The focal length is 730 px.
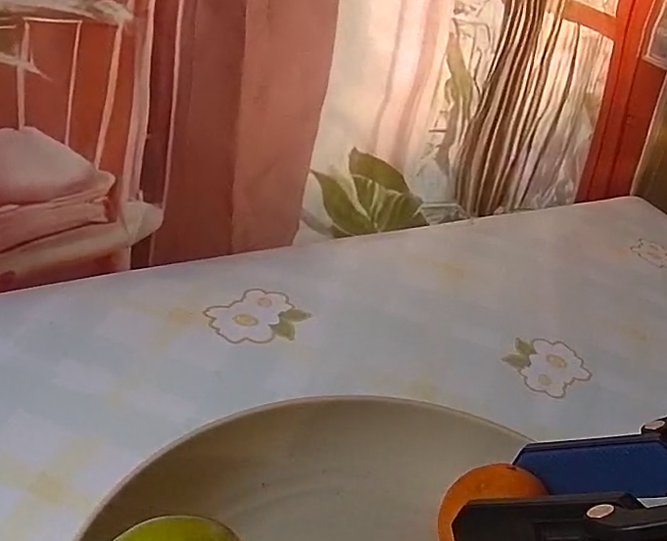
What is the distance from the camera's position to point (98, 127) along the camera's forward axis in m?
0.40

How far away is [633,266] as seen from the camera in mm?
451

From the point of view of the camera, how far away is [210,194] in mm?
476

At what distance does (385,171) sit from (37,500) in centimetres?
39.7

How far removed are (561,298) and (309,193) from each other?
0.21 meters

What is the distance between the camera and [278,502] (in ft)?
0.71

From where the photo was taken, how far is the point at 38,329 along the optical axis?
0.28 meters

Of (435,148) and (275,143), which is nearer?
(275,143)

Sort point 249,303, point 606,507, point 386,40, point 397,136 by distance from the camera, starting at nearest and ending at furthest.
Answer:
1. point 606,507
2. point 249,303
3. point 386,40
4. point 397,136

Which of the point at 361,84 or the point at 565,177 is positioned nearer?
the point at 361,84

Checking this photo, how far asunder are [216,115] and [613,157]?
0.41 meters

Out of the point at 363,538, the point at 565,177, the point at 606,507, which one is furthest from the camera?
the point at 565,177

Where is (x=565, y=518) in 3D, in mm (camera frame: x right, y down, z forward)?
(61, 59, 171)

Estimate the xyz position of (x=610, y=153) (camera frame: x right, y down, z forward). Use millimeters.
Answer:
(268, -121, 661)

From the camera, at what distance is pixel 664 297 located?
1.396 ft

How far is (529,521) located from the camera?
7.06 inches

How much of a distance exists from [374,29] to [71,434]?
346 millimetres

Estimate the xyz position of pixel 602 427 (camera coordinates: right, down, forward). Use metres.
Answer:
(0.121, 0.062, 0.303)

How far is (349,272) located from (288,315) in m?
0.06

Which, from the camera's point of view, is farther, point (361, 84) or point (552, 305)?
point (361, 84)

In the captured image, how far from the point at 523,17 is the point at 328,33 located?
0.17m

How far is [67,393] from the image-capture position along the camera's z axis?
251mm

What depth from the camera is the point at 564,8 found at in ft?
1.76
